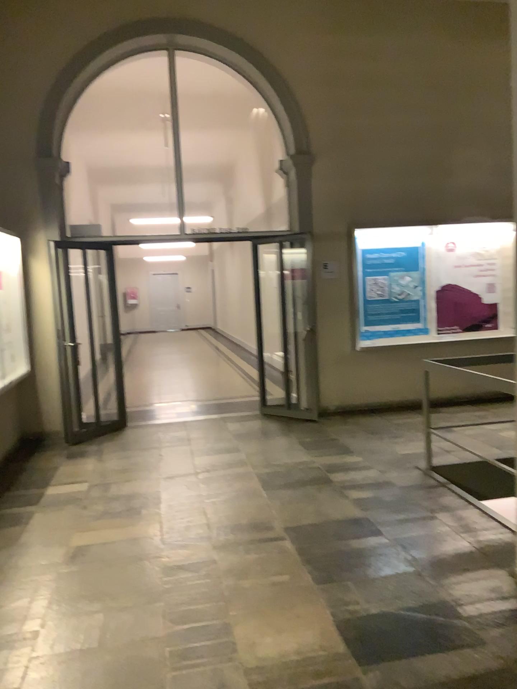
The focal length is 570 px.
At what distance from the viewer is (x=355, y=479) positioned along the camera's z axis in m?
4.51

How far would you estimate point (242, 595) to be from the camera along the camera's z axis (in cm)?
291

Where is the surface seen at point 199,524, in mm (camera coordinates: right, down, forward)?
(-384, 1242, 3793)

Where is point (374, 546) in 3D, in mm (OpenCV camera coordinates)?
(687, 1231, 3373)

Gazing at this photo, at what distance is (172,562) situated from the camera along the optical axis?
3289 millimetres

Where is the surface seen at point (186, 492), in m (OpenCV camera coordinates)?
(-0.55, 1.19, 4.39)

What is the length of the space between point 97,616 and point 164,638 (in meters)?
0.41

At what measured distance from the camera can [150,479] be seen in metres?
4.74

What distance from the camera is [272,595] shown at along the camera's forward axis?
290cm

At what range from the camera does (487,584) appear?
2.90 metres

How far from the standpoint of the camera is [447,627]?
256 cm

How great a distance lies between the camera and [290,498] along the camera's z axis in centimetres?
420

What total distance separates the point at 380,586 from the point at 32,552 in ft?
6.85

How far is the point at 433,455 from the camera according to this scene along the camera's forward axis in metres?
4.87
